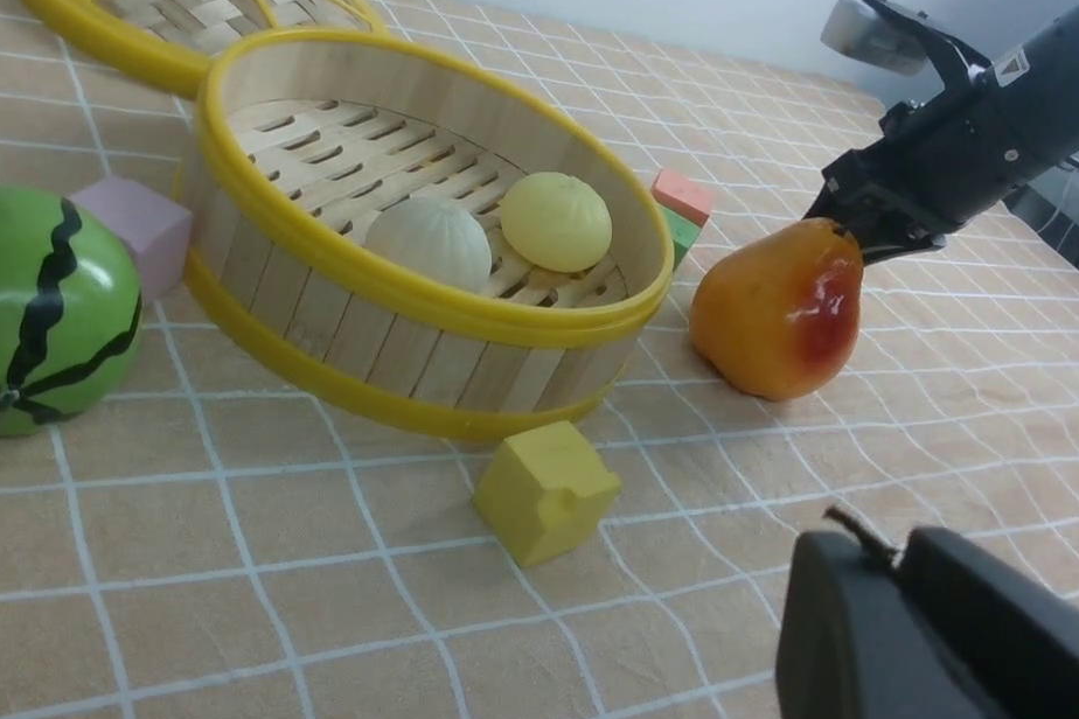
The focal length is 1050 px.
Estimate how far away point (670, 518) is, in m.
0.434
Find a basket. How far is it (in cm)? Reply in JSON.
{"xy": [353, 123], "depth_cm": 54.5}
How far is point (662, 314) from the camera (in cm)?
57.1
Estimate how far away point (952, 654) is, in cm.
9.3
